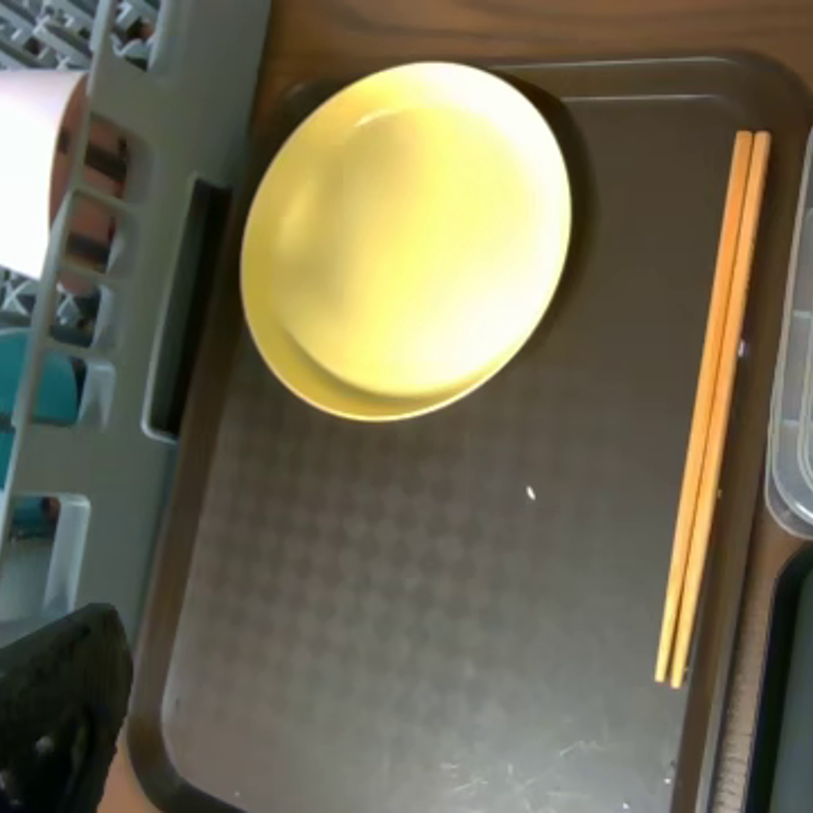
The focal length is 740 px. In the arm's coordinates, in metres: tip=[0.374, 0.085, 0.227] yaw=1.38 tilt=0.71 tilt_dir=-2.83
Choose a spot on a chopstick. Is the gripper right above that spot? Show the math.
Chopstick: at (746, 224)
Going straight down, the gripper lands at: (693, 581)
Offset right in the picture ≈ 0.028 m
Offset up in the picture ≈ 0.150 m
Picture right, in the arm's axes = (cos(yaw), sin(yaw)) = (cos(1.38), sin(1.38)) = (0.190, 0.982)
Picture up, in the arm's axes = (-sin(yaw), cos(yaw)) = (-0.982, 0.190)
Move = offset right × picture right + offset up × picture up = 0.028 × (0.190, 0.982) + 0.150 × (-0.982, 0.190) = (-0.142, 0.056) m
Goal = tip + move = (0.374, 0.085) + (-0.142, 0.056) = (0.232, 0.141) m
Length of the move = √((-0.142)² + 0.056²) = 0.153 m
Lined up (within 0.02 m)? 0.153 ≥ 0.02, so no
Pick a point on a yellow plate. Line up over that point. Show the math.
Yellow plate: at (405, 245)
Going straight down, the gripper lands at: (693, 581)
Offset right in the picture ≈ -0.138 m
Offset up in the picture ≈ 0.166 m
Picture right, in the arm's axes = (cos(yaw), sin(yaw)) = (cos(1.38), sin(1.38)) = (0.190, 0.982)
Picture up, in the arm's axes = (-sin(yaw), cos(yaw)) = (-0.982, 0.190)
Move = offset right × picture right + offset up × picture up = -0.138 × (0.190, 0.982) + 0.166 × (-0.982, 0.190) = (-0.189, -0.104) m
Goal = tip + move = (0.374, 0.085) + (-0.189, -0.104) = (0.185, -0.019) m
Length of the move = √((-0.189)² + (-0.104)²) = 0.216 m
Lined up before the move (within 0.02 m)? 0.216 ≥ 0.02, so no
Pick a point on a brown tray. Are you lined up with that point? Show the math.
Brown tray: at (400, 631)
Going straight down, the gripper lands at: (693, 581)
Offset right in the picture ≈ -0.136 m
Offset up in the picture ≈ -0.027 m
Picture right, in the arm's axes = (cos(yaw), sin(yaw)) = (cos(1.38), sin(1.38)) = (0.190, 0.982)
Picture up, in the arm's axes = (-sin(yaw), cos(yaw)) = (-0.982, 0.190)
Move = offset right × picture right + offset up × picture up = -0.136 × (0.190, 0.982) + (-0.027) × (-0.982, 0.190) = (0.001, -0.139) m
Goal = tip + move = (0.374, 0.085) + (0.001, -0.139) = (0.375, -0.054) m
Length of the move = √(0.001² + (-0.139)²) = 0.139 m
Lined up (within 0.02 m)? 0.139 ≥ 0.02, so no
